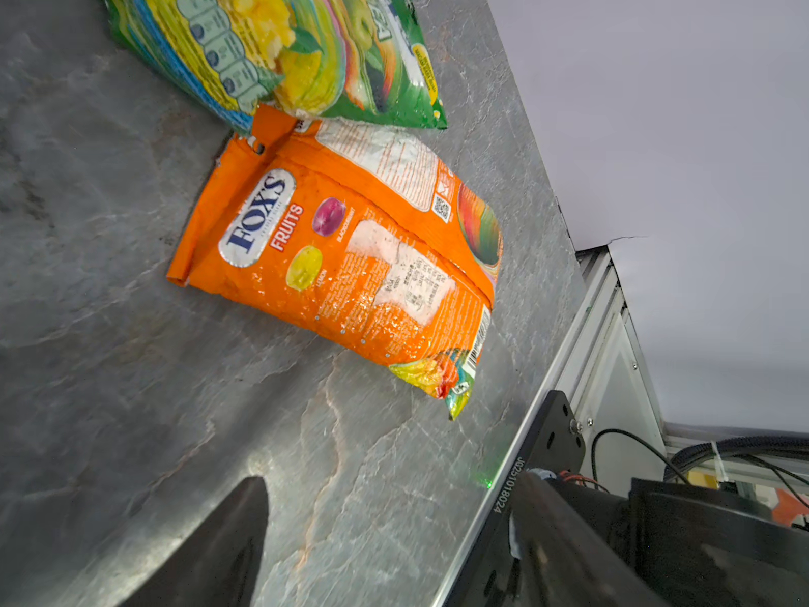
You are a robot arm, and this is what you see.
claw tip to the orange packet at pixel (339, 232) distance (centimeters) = 9.4
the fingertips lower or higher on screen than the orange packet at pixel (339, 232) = lower
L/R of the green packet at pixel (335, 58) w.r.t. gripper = left
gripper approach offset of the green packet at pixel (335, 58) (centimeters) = 9.5
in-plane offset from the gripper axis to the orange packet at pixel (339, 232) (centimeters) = left 1.7 and up 4.7
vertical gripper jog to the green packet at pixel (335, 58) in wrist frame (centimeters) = up 10.7
